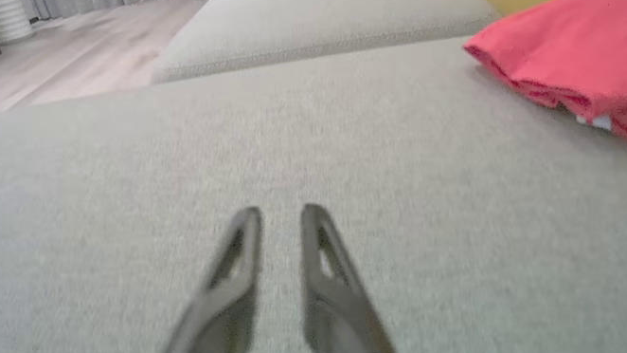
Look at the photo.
<question>Distance from camera: which is greater, the surface at (621, 27) or the surface at (88, 253)?
[A] the surface at (88, 253) [B] the surface at (621, 27)</question>
<answer>[B] the surface at (621, 27)</answer>
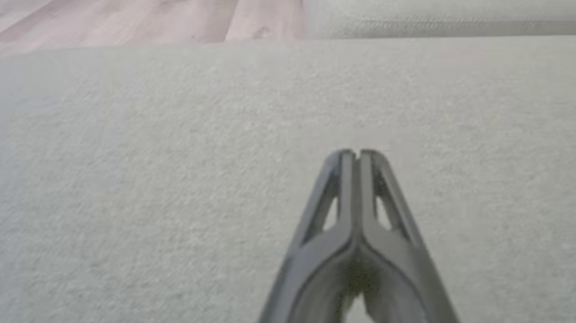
<question>Distance from camera: which is greater, the surface at (242, 225) or the surface at (122, 149)?
[A] the surface at (242, 225) [B] the surface at (122, 149)</question>
<answer>[B] the surface at (122, 149)</answer>
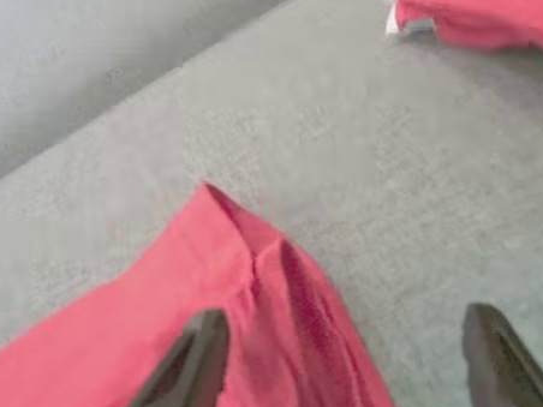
<question>Distance from camera: which is greater, the surface at (264, 78) or the surface at (399, 235)?
[A] the surface at (264, 78) [B] the surface at (399, 235)</question>
<answer>[A] the surface at (264, 78)</answer>
